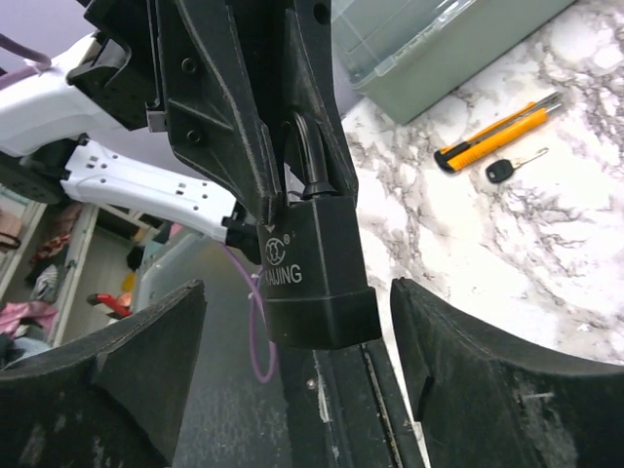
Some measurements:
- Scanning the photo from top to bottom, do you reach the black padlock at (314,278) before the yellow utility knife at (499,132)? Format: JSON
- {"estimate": "no"}
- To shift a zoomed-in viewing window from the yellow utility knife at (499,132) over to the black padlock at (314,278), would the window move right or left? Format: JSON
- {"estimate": "left"}
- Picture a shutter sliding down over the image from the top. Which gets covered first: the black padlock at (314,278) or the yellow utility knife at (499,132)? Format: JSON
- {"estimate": "the yellow utility knife"}
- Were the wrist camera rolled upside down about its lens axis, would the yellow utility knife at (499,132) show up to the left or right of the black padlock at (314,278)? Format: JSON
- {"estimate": "left"}
